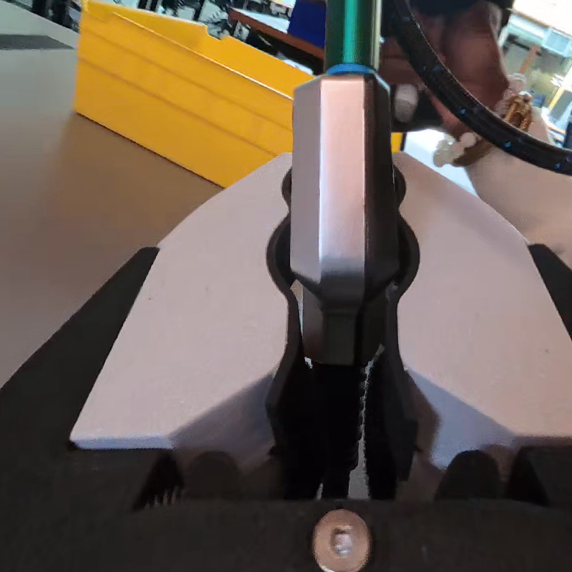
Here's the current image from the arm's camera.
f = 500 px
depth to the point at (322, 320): 94 millimetres.
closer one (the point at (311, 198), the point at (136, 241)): The point at (311, 198).
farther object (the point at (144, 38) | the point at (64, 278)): The point at (144, 38).
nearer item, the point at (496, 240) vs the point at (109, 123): The point at (496, 240).
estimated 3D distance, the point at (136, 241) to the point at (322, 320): 259 millimetres.
